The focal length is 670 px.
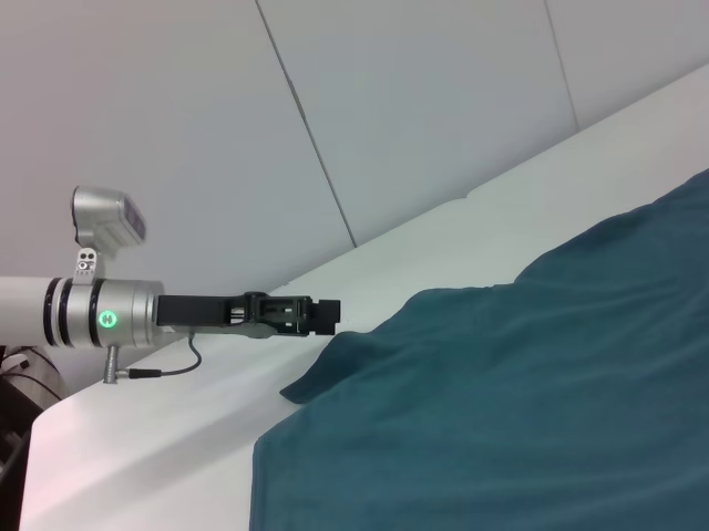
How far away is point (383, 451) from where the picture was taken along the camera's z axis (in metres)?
0.451

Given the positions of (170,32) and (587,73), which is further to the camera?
(587,73)

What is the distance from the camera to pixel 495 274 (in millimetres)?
655

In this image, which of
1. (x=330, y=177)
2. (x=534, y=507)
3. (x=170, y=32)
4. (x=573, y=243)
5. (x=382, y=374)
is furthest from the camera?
(x=330, y=177)

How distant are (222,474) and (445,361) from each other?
7.60 inches

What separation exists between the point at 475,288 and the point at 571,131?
1.615 feet

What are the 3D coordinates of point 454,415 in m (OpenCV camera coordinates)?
(0.064, 0.100, 0.457)

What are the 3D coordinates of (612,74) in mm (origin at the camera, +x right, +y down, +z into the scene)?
(375, -289, 1012)

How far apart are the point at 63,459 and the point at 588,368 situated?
1.620ft

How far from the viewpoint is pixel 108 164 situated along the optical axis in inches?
31.28

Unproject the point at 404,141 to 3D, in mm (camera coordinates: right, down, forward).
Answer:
(61, -175, 924)

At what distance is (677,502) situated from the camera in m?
0.324

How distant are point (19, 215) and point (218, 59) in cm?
29.3

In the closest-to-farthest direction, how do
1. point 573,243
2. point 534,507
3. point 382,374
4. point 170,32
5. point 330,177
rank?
1. point 534,507
2. point 382,374
3. point 573,243
4. point 170,32
5. point 330,177

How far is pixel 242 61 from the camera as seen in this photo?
823 millimetres

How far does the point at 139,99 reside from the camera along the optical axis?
790 mm

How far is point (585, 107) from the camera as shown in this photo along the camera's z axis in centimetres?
101.0

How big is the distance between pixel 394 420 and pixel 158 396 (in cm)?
32.3

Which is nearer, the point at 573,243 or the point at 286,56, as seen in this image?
the point at 573,243

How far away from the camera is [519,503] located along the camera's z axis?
36.5 centimetres

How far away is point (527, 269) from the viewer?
0.610 m

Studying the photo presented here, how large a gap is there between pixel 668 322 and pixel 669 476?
0.147 metres

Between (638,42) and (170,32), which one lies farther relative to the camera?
(638,42)
